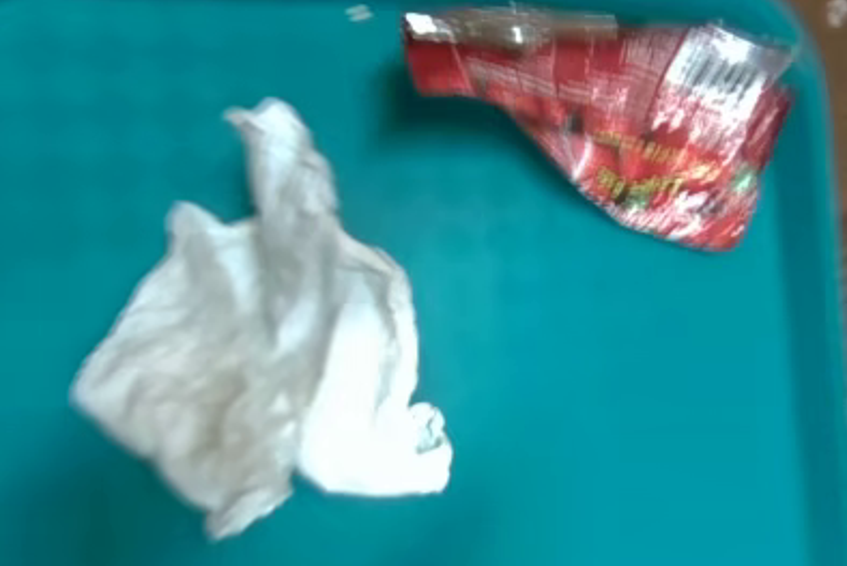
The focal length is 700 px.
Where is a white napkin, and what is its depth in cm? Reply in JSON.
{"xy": [250, 373], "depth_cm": 20.1}
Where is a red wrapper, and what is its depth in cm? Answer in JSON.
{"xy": [650, 104], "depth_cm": 22.3}
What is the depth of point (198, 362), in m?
0.203
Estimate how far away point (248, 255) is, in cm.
19.0
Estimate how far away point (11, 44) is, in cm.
19.5
